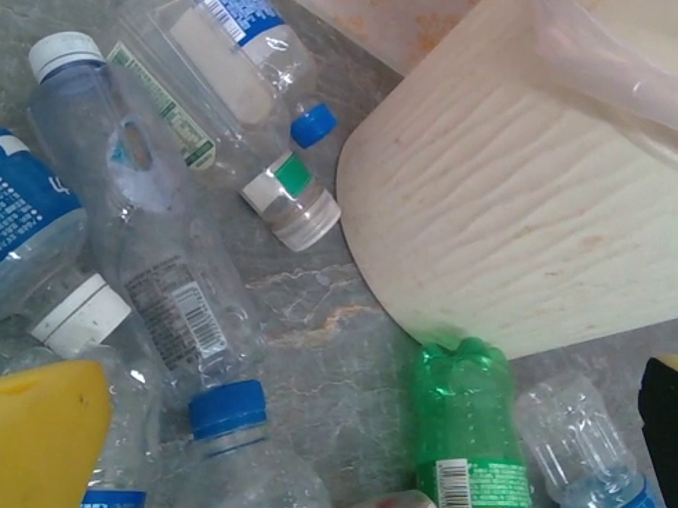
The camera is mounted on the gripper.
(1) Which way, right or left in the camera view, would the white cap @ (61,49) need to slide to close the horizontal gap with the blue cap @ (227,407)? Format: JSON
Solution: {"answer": "right"}
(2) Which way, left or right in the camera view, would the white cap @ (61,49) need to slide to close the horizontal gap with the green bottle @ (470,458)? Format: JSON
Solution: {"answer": "right"}
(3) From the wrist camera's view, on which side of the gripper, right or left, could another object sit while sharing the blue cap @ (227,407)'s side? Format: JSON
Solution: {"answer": "left"}
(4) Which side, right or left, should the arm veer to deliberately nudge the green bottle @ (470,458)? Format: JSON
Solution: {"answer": "right"}
